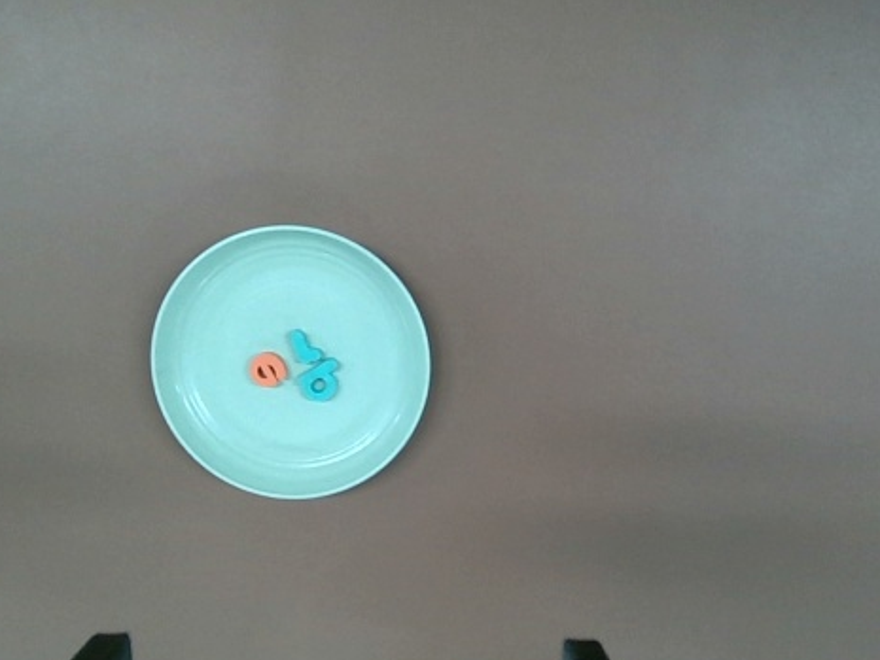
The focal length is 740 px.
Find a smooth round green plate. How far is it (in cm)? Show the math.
Pixel: (265, 282)
Edge pixels: (192, 263), (388, 460)
Span in pixels = √((388 − 192)² + (460 − 263)²) = 278 px
Actual span ≈ 19.7 cm
Distance from the camera = focal length × actual span / span in pixels = 740 × 19.7 / 278 = 52.4 cm
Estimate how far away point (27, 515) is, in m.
0.577
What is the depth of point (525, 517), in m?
0.569
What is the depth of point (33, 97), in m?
0.507
